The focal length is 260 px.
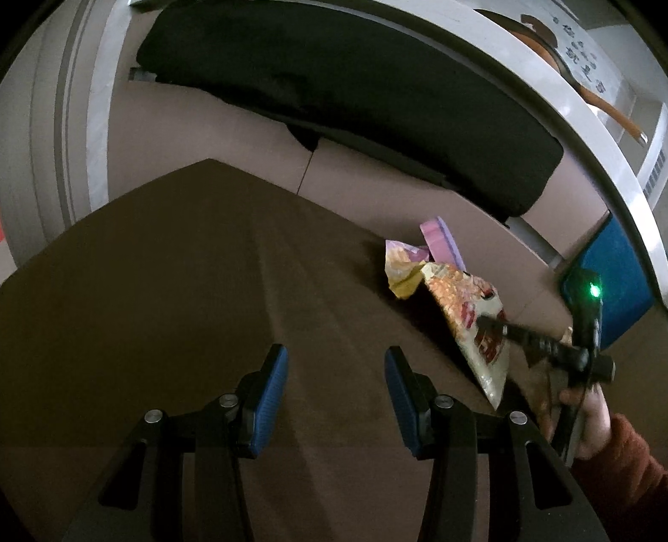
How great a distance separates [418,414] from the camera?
2.73 inches

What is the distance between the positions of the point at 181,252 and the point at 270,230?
0.100m

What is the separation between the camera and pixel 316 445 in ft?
0.432

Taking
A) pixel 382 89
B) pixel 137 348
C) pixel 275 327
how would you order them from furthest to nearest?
1. pixel 382 89
2. pixel 275 327
3. pixel 137 348

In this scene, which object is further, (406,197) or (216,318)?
(406,197)

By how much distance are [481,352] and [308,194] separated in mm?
302

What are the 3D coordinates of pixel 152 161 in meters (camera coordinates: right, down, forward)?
(-0.345, -0.214, 0.379)

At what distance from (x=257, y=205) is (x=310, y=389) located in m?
0.222

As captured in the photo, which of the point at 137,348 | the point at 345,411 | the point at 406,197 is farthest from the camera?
the point at 406,197

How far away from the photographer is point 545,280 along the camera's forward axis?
0.336 m

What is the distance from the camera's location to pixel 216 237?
0.745ft

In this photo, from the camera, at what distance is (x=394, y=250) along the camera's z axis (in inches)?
12.20

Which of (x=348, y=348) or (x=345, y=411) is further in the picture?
(x=348, y=348)

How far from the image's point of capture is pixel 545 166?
23.9cm

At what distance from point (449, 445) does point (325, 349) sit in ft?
0.464

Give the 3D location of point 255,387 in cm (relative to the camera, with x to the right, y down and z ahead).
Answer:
(-2.8, 4.1, 8.2)

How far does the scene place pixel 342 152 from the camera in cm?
31.9

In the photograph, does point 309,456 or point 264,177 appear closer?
point 309,456

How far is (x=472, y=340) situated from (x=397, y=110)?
263mm

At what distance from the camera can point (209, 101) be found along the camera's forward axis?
0.302 meters

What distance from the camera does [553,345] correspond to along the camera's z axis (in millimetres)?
167

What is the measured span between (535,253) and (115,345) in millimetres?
511

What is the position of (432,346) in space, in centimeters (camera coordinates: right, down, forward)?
(9.9, 7.5, 24.2)
